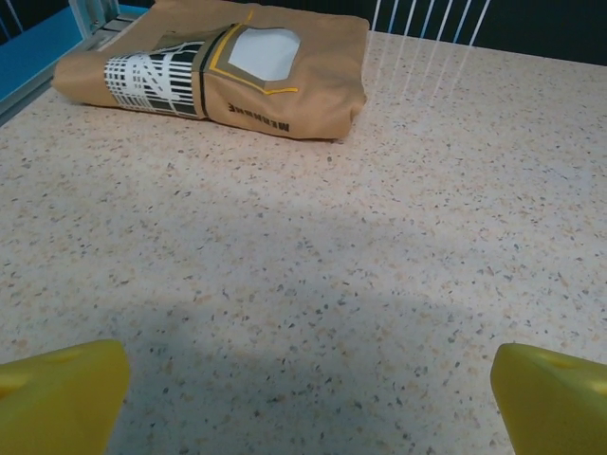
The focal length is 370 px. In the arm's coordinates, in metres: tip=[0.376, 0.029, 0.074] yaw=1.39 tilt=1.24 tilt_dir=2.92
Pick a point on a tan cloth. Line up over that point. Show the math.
Tan cloth: at (142, 73)
Going straight down, the gripper lands at: (290, 432)
Error right in the image ~ -0.105 m
Error up in the image ~ 0.192 m
Image right, in the arm's axes = (cos(yaw), sin(yaw)) = (cos(1.39), sin(1.39)) = (0.180, 0.984)
Image up, in the arm's axes = (-sin(yaw), cos(yaw)) = (-0.984, 0.180)
Move = error right * image right + error up * image up = -0.105 * (0.180, 0.984) + 0.192 * (-0.984, 0.180) = (-0.208, -0.069) m
Target = tip + move = (0.376, 0.029) + (-0.208, -0.069) = (0.168, -0.040) m
Distance to move = sqrt((-0.208)**2 + (-0.069)**2) = 0.219 m
Lined up before moving (within 0.02 m)? 0.219 >= 0.02, so no
